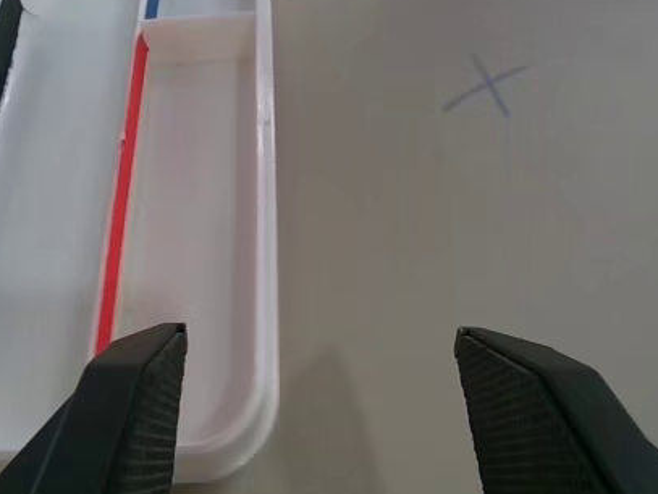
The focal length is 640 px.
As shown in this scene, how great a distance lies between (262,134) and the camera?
0.180 metres

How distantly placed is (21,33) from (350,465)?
19.4 centimetres

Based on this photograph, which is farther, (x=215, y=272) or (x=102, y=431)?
(x=215, y=272)

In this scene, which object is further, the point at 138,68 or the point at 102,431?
the point at 138,68

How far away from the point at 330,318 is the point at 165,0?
0.139 meters

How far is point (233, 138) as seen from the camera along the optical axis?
195 mm

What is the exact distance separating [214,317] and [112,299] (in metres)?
0.027

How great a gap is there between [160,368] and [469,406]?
5.1 centimetres

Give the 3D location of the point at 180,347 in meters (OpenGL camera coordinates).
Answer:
(-0.021, -0.015, -0.090)

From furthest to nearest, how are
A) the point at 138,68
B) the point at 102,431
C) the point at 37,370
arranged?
the point at 138,68
the point at 37,370
the point at 102,431

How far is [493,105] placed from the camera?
21.1cm

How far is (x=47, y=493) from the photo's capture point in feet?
0.188

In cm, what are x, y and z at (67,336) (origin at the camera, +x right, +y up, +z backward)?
(-6.7, -2.3, -15.7)

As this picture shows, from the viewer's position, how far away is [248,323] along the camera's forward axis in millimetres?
159

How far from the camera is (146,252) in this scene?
17.0cm

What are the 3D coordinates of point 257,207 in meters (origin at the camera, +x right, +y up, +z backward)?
(-0.019, 0.010, -0.166)

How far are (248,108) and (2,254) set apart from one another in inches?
3.36

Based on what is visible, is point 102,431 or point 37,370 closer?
point 102,431

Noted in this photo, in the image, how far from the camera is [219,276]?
6.58 inches

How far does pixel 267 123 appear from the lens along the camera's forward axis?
18.4cm

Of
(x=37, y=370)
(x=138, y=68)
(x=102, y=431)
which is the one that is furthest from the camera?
(x=138, y=68)

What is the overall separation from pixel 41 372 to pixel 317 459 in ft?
0.237

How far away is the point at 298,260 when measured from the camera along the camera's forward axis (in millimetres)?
171
